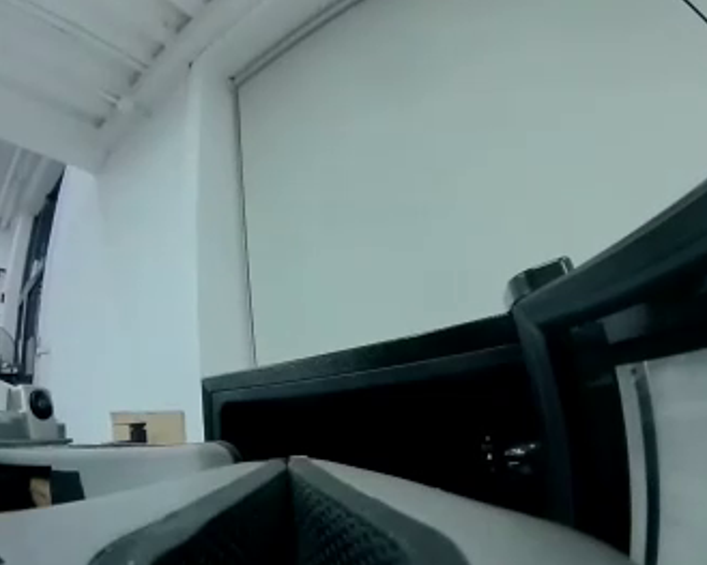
Is the camera more than 74 inches away from the point at [190, 177]? nope
Need to know the nearer one: the point at [342, 303] or the point at [482, 346]. Looks like the point at [482, 346].
Of the point at [486, 361] and the point at [44, 419], which is a longer way from the camera? It would be the point at [486, 361].
Give the 3D distance separating the point at [252, 170] and the point at [196, 46]. Give it in inches. It's about 36.8 inches.
